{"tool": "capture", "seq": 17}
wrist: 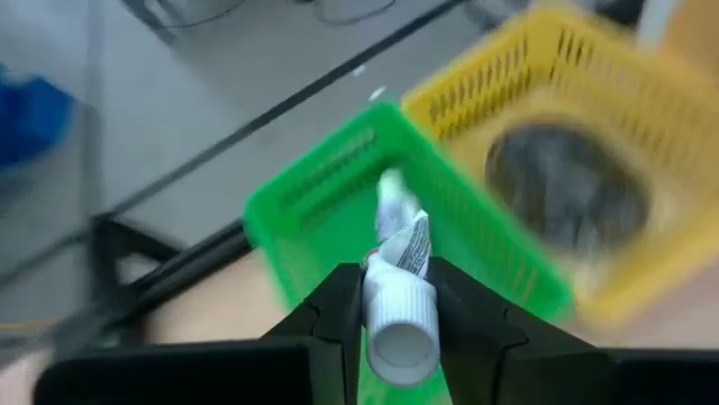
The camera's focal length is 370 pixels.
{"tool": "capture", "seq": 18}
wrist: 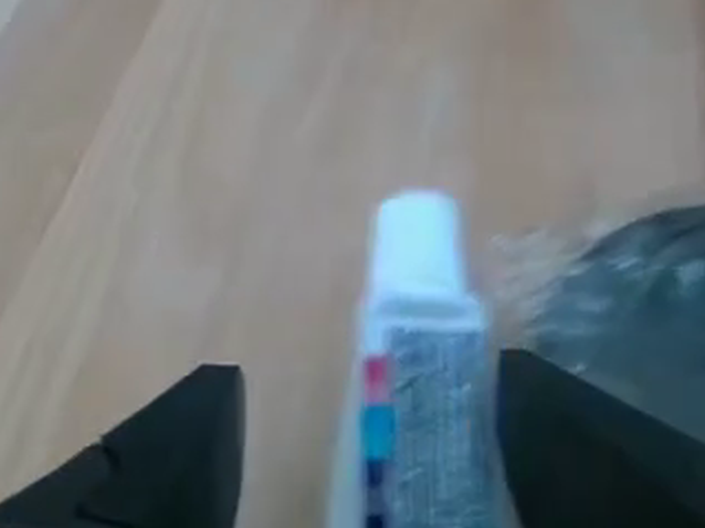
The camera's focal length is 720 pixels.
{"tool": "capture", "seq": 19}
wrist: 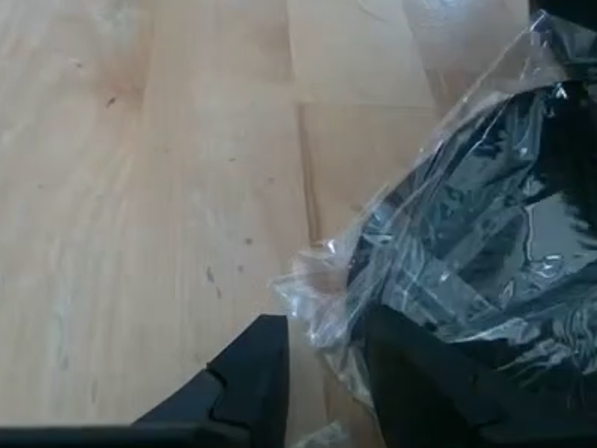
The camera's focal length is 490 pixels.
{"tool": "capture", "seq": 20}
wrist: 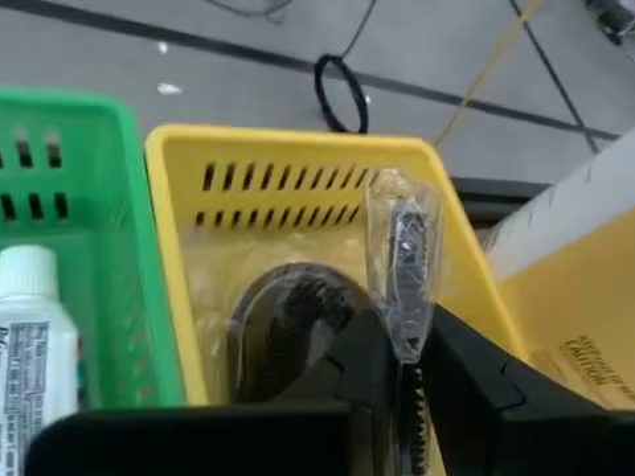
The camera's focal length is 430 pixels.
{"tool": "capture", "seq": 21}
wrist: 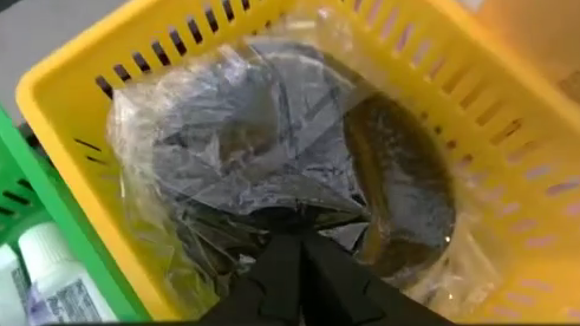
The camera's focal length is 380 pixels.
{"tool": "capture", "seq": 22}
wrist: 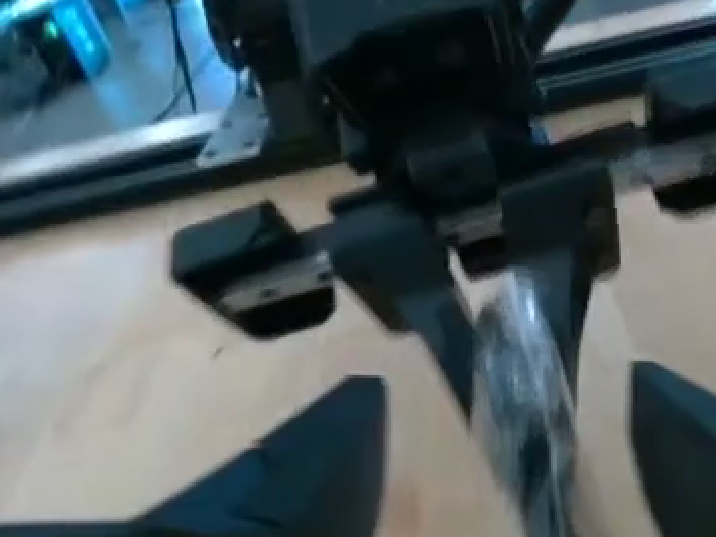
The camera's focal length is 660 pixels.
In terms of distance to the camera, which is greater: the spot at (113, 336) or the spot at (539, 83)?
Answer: spot at (539, 83)
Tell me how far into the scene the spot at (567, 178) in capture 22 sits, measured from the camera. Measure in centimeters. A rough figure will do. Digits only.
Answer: 17
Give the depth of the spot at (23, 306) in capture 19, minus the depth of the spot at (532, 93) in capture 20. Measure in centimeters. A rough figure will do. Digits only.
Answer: -180
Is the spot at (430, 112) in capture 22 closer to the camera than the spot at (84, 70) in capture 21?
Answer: No.
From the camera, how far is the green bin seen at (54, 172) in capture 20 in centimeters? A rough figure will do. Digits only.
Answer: 14
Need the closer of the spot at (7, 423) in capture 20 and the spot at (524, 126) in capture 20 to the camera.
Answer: spot at (7, 423) in capture 20
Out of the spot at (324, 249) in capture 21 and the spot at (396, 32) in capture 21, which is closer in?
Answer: spot at (324, 249) in capture 21
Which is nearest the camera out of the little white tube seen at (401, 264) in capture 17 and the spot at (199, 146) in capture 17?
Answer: little white tube seen at (401, 264) in capture 17
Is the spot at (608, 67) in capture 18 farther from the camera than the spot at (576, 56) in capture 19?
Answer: Yes.
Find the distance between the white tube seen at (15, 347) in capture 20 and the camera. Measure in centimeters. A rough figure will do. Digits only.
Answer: 13
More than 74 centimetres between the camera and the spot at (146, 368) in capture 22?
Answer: No.
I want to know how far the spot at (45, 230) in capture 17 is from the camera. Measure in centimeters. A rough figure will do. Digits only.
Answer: 157
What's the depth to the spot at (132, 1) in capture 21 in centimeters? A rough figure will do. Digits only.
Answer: 12
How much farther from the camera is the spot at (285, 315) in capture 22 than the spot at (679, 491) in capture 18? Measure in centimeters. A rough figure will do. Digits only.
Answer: 15
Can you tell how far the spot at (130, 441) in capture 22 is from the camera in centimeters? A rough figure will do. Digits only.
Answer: 31
